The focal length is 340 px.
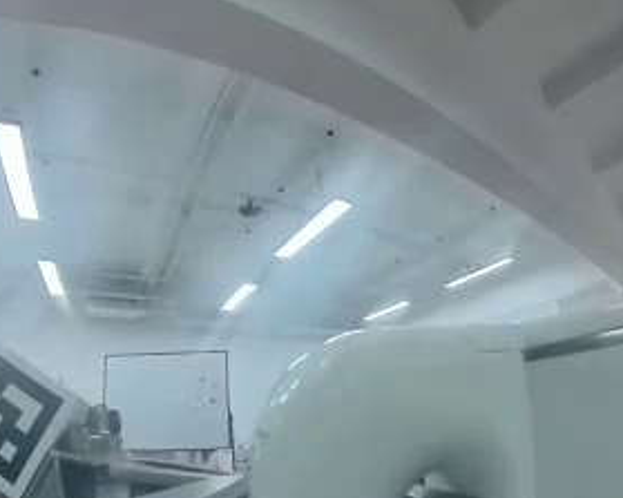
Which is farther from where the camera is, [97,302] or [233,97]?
[97,302]

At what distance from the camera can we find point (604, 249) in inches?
97.52

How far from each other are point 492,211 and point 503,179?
355.7 cm

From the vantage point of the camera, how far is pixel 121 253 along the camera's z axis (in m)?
4.40

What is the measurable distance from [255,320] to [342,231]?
2.74 m

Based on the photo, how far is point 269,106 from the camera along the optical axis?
2.94 meters

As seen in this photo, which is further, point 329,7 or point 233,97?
point 233,97

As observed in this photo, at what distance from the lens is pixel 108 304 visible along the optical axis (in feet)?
16.86

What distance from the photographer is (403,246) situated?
215.62 inches

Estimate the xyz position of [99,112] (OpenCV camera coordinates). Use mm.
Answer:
(-1729, -1176, 2505)

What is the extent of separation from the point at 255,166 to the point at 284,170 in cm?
32.8

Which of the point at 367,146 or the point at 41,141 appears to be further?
the point at 367,146

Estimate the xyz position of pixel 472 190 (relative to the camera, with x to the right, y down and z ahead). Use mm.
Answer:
(2141, -832, 4289)

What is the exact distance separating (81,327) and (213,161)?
3.96 metres

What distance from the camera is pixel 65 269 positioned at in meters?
4.54

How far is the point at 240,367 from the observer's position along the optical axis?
19.296 feet

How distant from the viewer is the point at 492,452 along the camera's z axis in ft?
0.25

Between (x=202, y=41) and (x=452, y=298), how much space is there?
6287mm

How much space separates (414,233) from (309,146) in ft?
8.10

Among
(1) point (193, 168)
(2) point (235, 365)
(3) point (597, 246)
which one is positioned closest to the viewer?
(3) point (597, 246)

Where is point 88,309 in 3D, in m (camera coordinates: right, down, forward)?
(-3.783, 0.894, 5.028)

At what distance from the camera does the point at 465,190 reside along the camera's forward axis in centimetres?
429.8

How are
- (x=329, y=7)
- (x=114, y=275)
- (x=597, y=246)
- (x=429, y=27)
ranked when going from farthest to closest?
(x=114, y=275) → (x=597, y=246) → (x=429, y=27) → (x=329, y=7)
